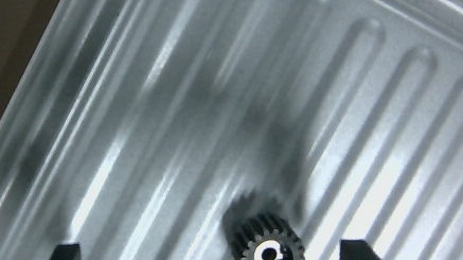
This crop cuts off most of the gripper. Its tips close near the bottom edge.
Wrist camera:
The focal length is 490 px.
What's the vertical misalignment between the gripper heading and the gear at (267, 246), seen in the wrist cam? 0.007 meters up.
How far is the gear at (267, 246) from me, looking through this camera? 0.155 meters.
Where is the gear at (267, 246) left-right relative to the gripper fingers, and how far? 0.018 meters to the right.
